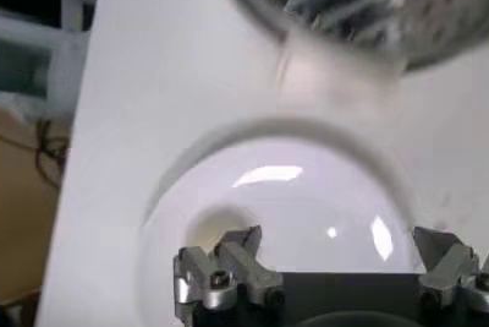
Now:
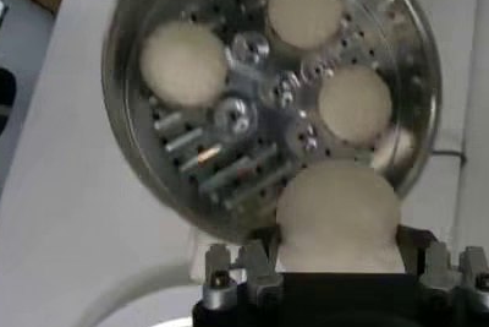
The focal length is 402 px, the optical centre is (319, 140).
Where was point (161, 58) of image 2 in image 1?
out of view
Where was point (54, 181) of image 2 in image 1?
[138, 26]
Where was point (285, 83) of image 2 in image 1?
out of view
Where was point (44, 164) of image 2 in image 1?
[128, 7]
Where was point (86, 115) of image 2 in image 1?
out of view
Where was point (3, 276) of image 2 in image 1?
[99, 119]
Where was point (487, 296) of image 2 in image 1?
on the gripper
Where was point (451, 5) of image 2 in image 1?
out of view
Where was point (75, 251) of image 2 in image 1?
[163, 99]
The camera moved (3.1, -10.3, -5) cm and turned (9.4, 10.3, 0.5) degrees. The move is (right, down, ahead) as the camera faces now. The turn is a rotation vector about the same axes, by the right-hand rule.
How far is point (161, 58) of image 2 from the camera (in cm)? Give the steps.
In image 1: out of view, so can't triangulate
Estimated depth: about 34.1 cm
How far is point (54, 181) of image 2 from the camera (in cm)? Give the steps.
In image 1: (138, 26)
Lens distortion: small
Corrected for the turn = (138, 26) rotated by (-9.4, -10.3, -0.5) degrees = (50, 89)
Shift in y = 89 - 181 = -92 px
Pixels from centre = 89 - 140 = -51 px
Depth = (focal length * move down - pixels from centre * move ahead) / shift = (402 * (-10.3) - (-51) * (-5)) / (-92) = (-4140.6 - 255) / (-92) = -4395.6 / (-92) = 47.8 cm
